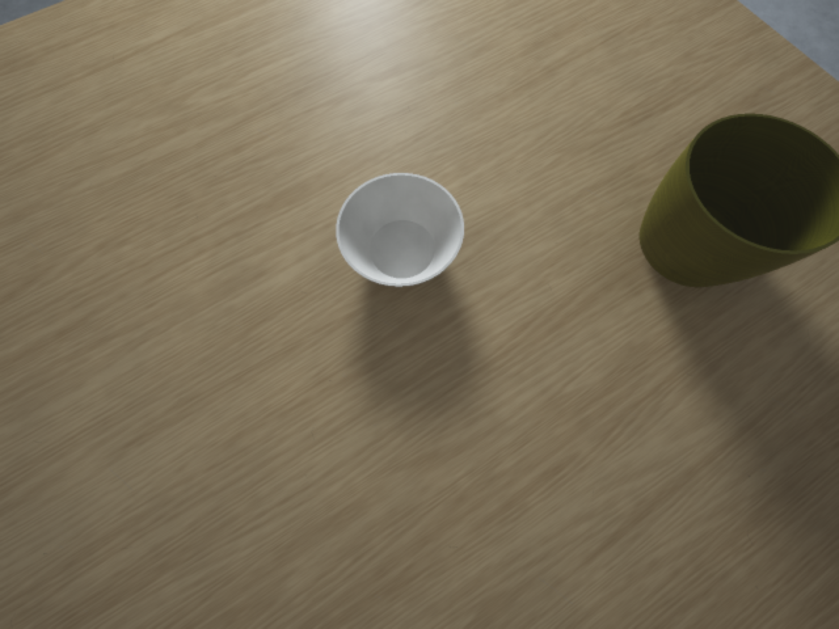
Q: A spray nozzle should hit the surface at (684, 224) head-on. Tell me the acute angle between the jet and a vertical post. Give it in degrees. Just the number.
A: 87
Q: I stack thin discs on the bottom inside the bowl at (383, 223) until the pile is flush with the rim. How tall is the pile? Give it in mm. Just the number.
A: 42
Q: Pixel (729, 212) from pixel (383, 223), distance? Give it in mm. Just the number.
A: 345
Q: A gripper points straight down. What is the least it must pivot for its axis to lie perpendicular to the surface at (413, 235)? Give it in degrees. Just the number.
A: 0
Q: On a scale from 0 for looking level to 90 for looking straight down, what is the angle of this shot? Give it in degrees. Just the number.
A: 72
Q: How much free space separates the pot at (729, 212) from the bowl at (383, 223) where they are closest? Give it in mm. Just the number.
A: 168
